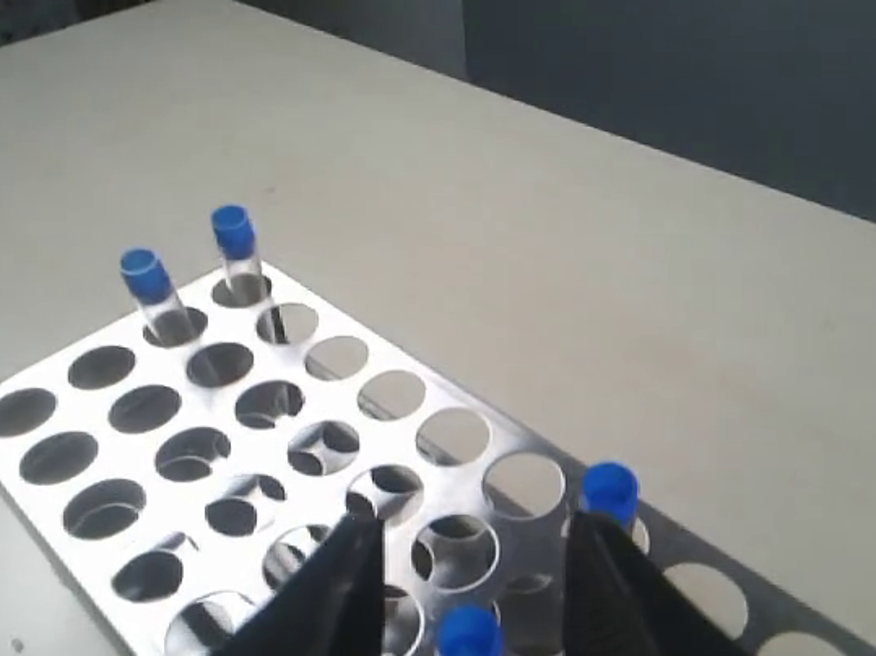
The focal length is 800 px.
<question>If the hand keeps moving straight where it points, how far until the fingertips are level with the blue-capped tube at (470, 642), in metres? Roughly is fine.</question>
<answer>Approx. 0.01 m.</answer>
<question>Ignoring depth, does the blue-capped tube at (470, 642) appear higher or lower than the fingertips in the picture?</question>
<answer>Lower.</answer>
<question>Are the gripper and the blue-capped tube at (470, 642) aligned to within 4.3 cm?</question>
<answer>Yes.</answer>
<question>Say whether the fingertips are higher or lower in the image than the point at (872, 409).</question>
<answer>Lower.</answer>
